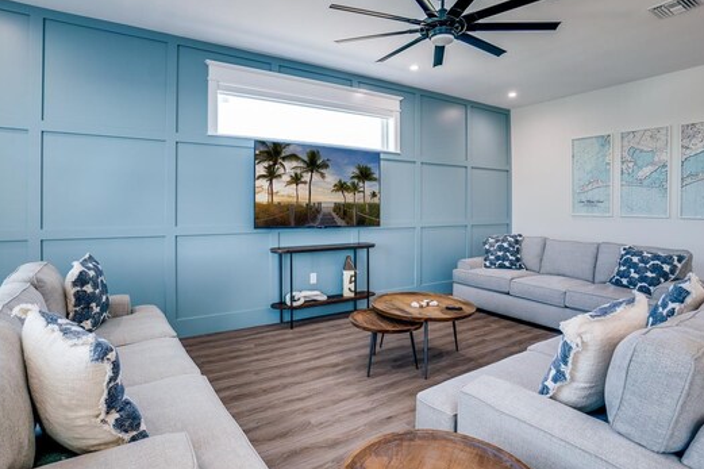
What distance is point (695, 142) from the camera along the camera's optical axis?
4258 mm

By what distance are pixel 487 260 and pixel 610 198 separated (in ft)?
5.87

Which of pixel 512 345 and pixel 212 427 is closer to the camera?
pixel 212 427

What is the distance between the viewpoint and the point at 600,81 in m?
4.76

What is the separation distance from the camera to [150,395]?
1649 millimetres

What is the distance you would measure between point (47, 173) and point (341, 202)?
109 inches

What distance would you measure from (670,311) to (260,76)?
383 cm

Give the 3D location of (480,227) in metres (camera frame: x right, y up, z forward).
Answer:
(2.02, 0.12, 5.93)

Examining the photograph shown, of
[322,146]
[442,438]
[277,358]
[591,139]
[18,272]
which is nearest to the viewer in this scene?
[442,438]

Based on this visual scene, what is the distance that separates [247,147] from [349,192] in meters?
1.28

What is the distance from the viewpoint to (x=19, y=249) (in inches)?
118

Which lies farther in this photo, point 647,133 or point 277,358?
point 647,133

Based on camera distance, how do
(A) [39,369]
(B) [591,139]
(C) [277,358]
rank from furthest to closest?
(B) [591,139]
(C) [277,358]
(A) [39,369]

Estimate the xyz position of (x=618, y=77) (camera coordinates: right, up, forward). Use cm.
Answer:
(328, 194, 460)

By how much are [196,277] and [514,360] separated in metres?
2.93

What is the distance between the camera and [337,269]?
4567 millimetres

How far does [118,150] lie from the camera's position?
10.9ft

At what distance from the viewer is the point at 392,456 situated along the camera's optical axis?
48.0 inches

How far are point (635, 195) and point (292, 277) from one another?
4375mm

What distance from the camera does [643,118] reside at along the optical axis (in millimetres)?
4653

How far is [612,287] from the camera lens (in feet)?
13.2

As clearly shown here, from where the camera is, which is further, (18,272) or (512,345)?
(512,345)

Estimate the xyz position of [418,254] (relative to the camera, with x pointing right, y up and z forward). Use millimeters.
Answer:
(918, -271, 5252)
